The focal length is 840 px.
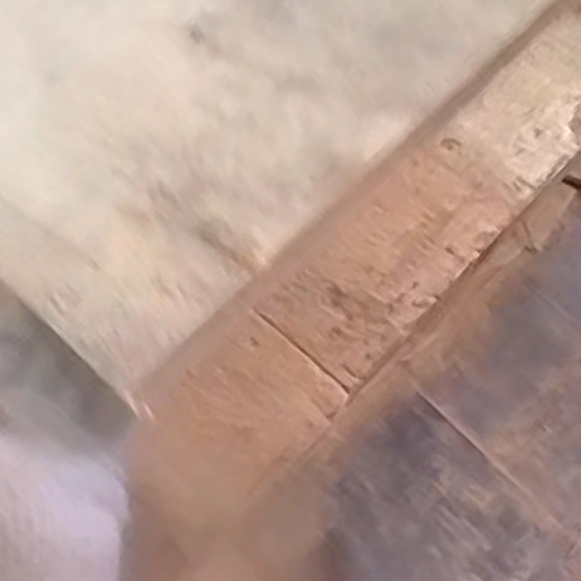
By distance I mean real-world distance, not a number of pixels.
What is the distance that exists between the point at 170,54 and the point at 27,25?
12.2 cm

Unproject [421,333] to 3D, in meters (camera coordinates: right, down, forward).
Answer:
(0.232, 0.082, 1.540)

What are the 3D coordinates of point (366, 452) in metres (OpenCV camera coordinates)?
(0.129, 0.281, 1.445)

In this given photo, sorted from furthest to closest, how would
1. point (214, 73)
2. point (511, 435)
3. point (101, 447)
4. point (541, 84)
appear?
point (511, 435) > point (541, 84) > point (214, 73) > point (101, 447)

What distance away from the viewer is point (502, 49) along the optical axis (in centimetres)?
38.6

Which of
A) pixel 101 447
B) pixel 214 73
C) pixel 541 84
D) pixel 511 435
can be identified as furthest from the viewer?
pixel 511 435

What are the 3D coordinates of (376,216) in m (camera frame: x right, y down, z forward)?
(0.068, -0.058, 0.697)

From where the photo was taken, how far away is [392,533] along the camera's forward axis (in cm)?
140.9

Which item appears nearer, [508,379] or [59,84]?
[59,84]

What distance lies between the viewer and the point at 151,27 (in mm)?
468

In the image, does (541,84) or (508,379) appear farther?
(508,379)

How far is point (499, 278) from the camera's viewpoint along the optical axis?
1.585m

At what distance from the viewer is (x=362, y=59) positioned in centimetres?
39.7

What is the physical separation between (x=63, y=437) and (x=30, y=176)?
139mm

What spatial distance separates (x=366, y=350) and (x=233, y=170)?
313 millimetres

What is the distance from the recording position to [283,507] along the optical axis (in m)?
1.392

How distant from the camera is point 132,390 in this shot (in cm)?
31.4

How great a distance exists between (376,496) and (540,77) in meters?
0.860

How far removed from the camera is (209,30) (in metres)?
0.450

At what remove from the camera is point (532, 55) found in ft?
2.476

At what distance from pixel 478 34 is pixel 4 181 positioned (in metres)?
0.233

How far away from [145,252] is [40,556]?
13.2 centimetres
